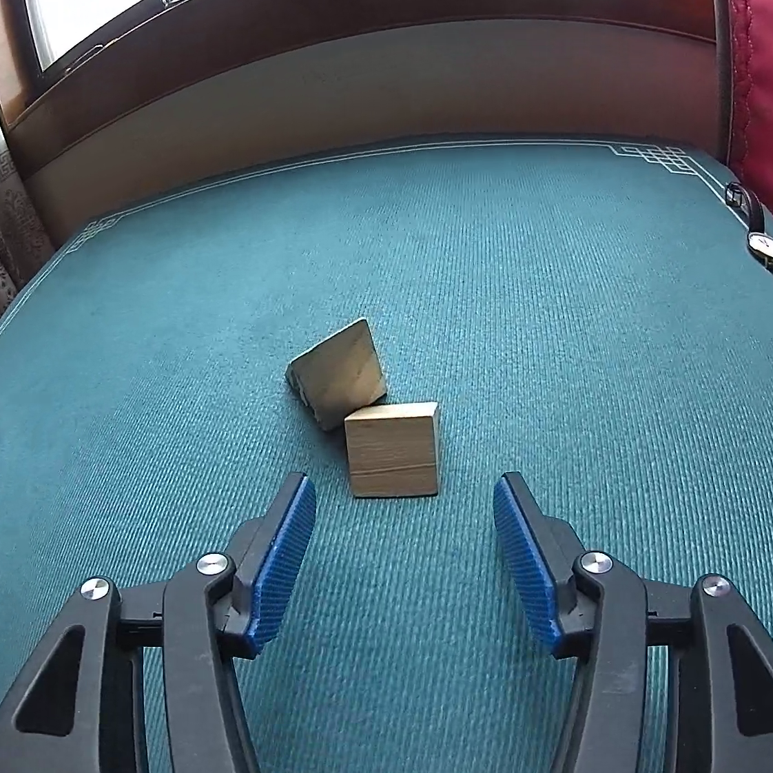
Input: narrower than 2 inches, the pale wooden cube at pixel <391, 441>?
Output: yes
